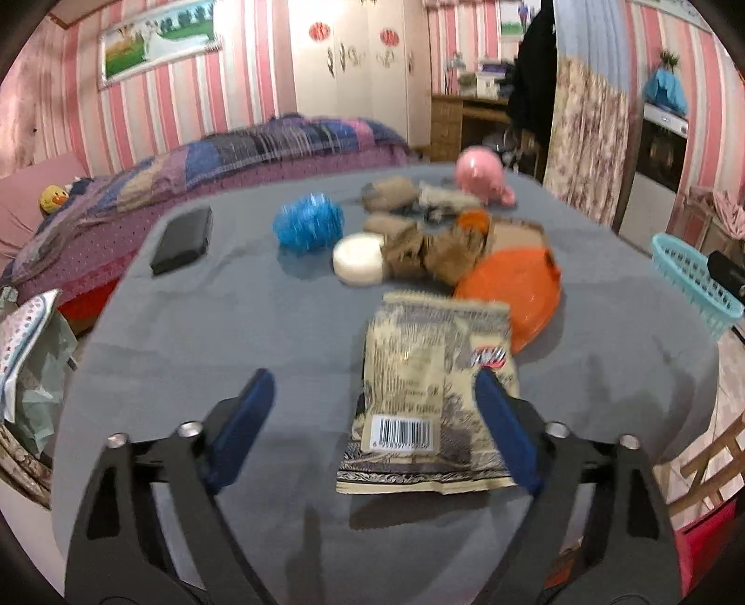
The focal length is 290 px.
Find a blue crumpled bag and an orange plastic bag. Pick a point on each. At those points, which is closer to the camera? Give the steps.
Blue crumpled bag: pixel (309, 226), depth ≈ 26.8 cm
Orange plastic bag: pixel (517, 289), depth ≈ 18.8 cm
Compare the depths: 18.8 < 26.8
Closer: orange plastic bag
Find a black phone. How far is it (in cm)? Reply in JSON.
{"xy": [184, 240], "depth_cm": 31.1}
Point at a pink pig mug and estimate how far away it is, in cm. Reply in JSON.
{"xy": [479, 175], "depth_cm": 35.6}
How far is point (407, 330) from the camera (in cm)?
16.5
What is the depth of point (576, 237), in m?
0.316
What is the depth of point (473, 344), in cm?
15.4
